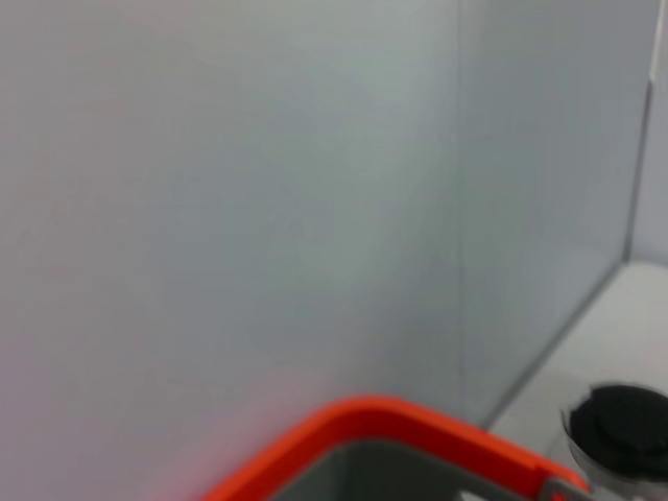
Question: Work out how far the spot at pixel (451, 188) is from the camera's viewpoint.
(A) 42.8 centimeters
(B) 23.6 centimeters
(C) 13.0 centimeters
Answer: (A) 42.8 centimeters

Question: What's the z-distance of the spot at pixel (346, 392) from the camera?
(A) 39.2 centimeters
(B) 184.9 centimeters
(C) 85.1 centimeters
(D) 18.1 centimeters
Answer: (A) 39.2 centimeters

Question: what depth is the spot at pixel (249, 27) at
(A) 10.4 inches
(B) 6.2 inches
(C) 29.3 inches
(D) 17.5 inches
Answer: (A) 10.4 inches

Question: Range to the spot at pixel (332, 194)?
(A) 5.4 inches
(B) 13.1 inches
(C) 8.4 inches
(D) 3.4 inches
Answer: (B) 13.1 inches

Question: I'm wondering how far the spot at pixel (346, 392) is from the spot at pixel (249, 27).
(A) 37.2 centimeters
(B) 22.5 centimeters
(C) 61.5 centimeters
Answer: (B) 22.5 centimeters

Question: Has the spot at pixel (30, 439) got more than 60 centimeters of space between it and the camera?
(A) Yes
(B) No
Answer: (B) No

